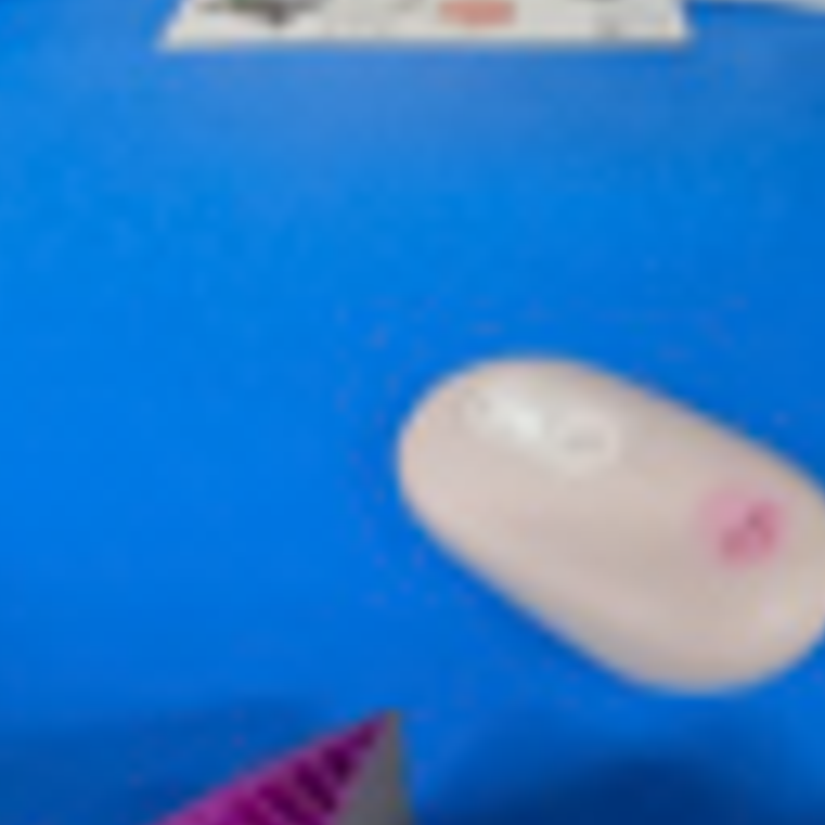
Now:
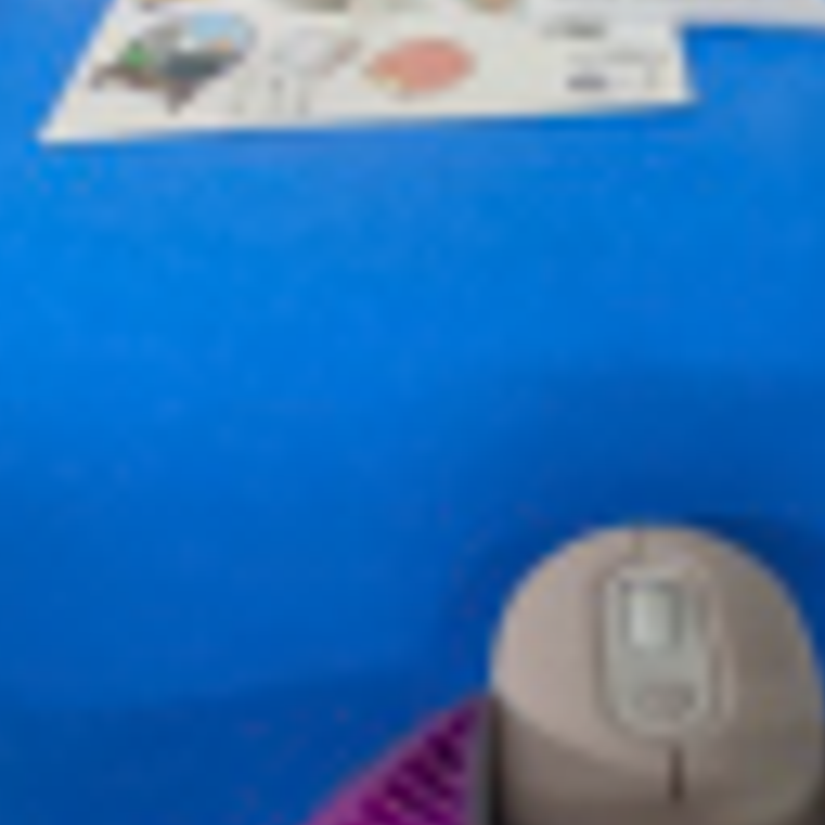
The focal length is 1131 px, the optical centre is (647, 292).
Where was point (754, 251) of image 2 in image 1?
[741, 133]
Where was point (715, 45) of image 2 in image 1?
[709, 15]
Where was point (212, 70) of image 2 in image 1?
[303, 6]
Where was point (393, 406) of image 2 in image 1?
[472, 208]
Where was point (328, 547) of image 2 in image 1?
[426, 288]
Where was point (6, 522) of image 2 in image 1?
[153, 275]
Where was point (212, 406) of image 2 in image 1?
[327, 206]
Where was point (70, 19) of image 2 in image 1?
out of view
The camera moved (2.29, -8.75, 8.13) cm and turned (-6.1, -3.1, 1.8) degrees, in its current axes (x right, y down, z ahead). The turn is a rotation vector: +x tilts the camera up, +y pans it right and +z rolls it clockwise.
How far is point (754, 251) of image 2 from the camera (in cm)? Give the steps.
Same point in image 1: (741, 133)
Lens distortion: small
Without the rotation = (741, 133) rotated by (6.1, 3.1, -1.8) degrees = (799, 3)
Shift in y = 3 - 251 = -248 px
Pixels from centre = 3 - 292 = -289 px
Depth = (focal length * move down - pixels from centre * move ahead) / shift = (1131 * (-8.75) - (-289) * 8.13) / (-248) = (-9896.25 - (-2349.57)) / (-248) = -7546.68 / (-248) = 30.4 cm
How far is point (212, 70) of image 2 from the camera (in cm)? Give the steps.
Same point in image 1: (303, 6)
Lens distortion: too large to triangulate
Depth: about 35.5 cm
